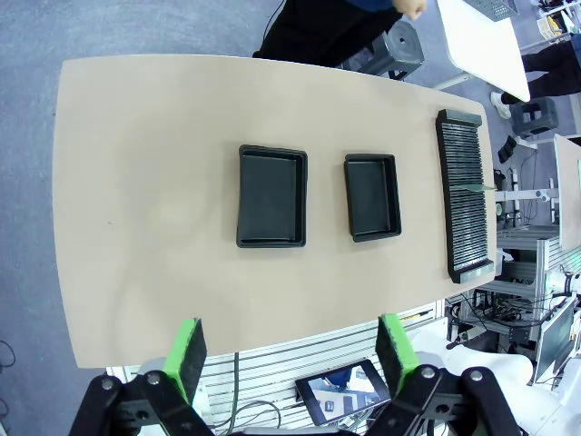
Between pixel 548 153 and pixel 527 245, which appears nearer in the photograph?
pixel 527 245

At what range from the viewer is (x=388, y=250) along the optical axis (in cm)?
76.0

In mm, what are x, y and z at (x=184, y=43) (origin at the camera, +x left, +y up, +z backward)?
(513, 866, -1364)

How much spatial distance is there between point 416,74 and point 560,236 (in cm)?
138.0

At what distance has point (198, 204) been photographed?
1.930 feet

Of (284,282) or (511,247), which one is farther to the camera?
(511,247)

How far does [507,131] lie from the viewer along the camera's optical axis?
95.99 inches

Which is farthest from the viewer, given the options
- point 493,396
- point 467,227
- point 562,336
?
point 562,336

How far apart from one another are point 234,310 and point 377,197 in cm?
40.5

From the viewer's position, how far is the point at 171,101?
56.1 cm

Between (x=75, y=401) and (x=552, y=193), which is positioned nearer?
(x=75, y=401)

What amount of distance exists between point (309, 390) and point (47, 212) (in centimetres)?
125.6

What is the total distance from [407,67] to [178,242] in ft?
4.783

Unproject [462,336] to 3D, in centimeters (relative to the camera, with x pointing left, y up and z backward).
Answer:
(-125.4, -83.3, -206.7)

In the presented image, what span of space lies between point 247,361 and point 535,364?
1663 mm

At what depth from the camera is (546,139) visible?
2.434 meters

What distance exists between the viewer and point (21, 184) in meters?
1.081

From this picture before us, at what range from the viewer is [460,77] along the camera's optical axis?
114.6 cm

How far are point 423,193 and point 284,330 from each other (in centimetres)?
48.8

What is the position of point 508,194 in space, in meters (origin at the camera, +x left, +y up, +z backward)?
(-1.286, 0.162, -1.632)

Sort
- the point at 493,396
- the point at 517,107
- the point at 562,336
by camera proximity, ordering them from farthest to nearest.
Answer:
the point at 517,107 > the point at 562,336 > the point at 493,396

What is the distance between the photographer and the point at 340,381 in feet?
2.737

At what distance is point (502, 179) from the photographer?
217.4 cm
